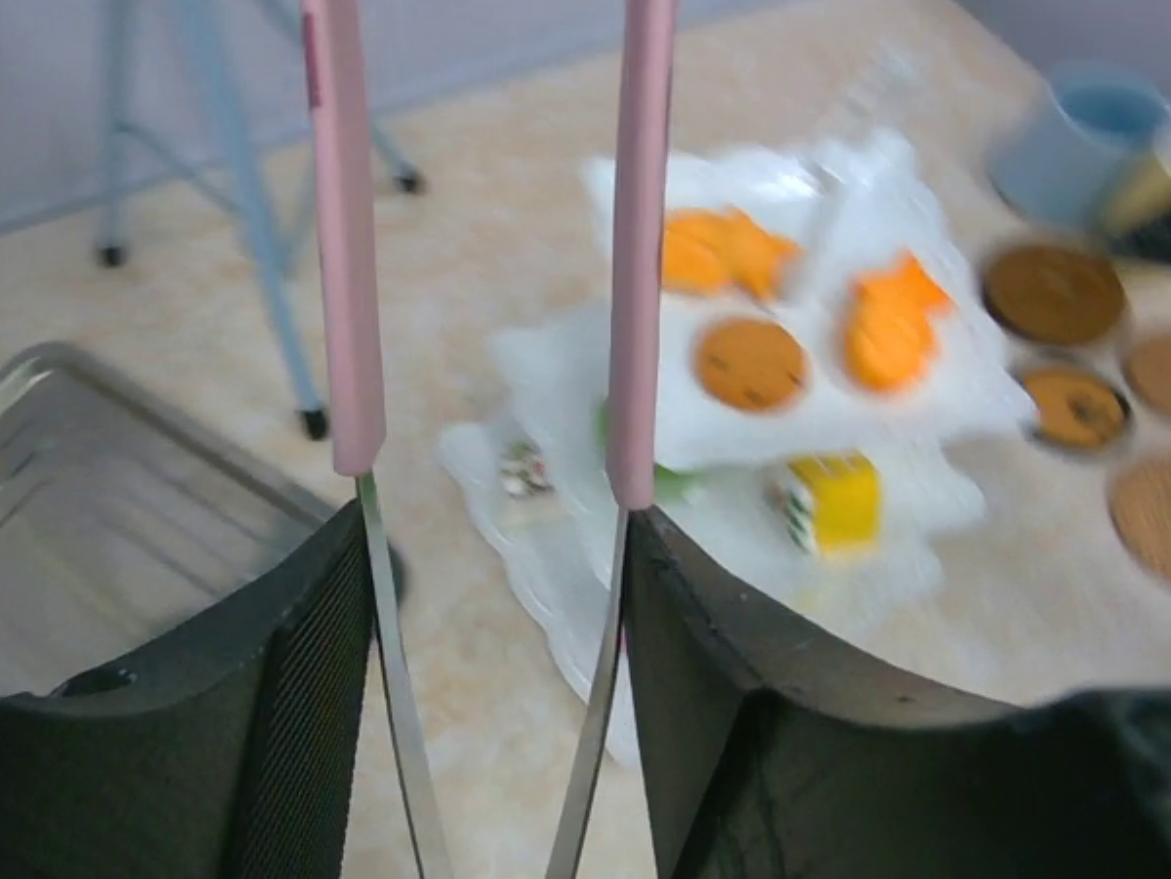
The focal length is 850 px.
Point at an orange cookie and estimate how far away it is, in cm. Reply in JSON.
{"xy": [746, 362], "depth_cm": 31.9}
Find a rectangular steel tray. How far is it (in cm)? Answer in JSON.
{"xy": [75, 518], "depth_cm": 56.3}
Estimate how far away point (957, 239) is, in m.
0.680
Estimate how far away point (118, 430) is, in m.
0.595
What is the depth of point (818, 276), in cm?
33.8
